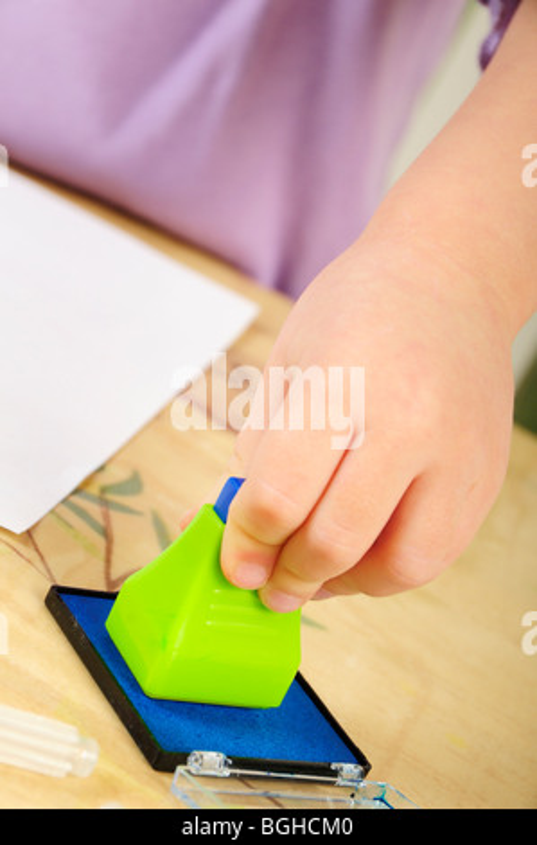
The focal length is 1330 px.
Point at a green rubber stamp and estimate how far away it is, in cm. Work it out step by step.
Location: (203, 624)
Edges: (157, 558), (261, 707)
Apparent size = √((261 - 157)² + (707 - 558)²) = 182 px
Real size ≈ 3.8 cm
Distance from the camera = focal length · real size / apparent size = 1330 · 3.8 / 182 = 27.8 cm
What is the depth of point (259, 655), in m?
0.282
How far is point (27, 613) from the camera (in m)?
0.285
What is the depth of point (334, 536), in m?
0.269
